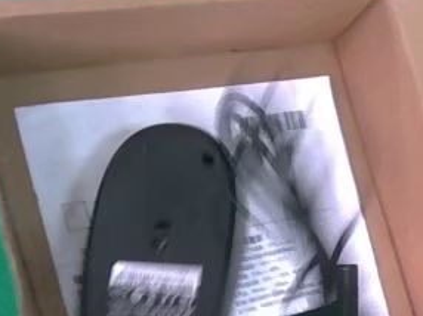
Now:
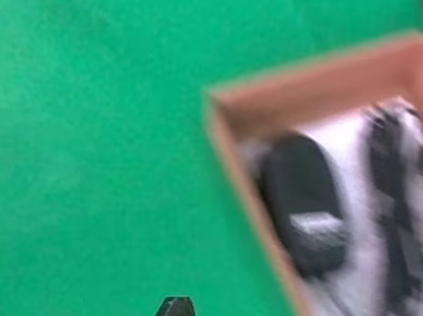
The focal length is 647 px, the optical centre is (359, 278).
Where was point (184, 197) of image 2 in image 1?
out of view
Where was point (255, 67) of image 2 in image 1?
out of view
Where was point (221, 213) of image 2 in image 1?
out of view
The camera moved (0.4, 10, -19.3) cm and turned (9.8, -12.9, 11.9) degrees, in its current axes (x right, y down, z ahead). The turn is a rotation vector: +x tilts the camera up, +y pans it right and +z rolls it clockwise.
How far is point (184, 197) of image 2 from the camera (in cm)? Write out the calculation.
In image 1: out of view, so can't triangulate
Estimated depth ≈ 46.3 cm
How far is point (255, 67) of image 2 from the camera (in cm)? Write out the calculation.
In image 1: out of view, so can't triangulate
Estimated depth ≈ 51.8 cm
